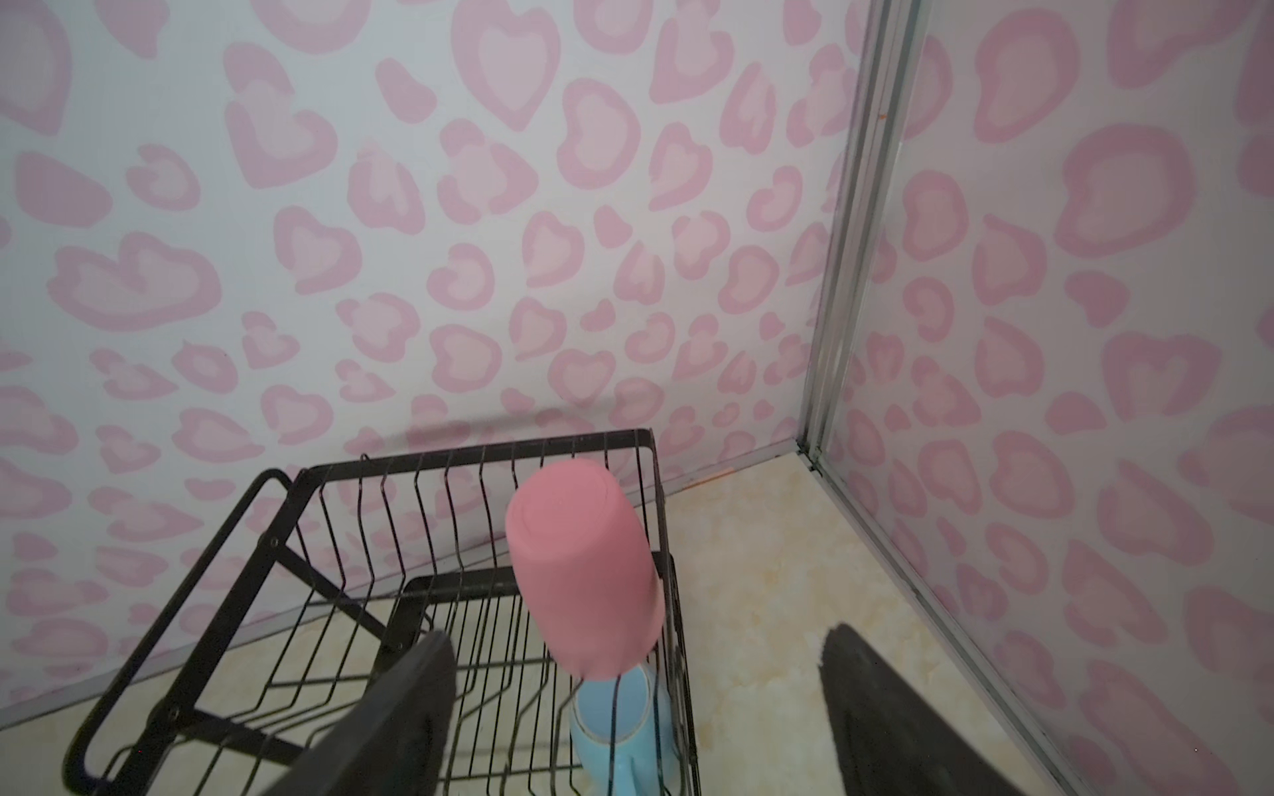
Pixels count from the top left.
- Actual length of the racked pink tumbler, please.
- about 4.6 inches
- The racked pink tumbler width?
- about 2.7 inches
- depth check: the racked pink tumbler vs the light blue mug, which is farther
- the light blue mug
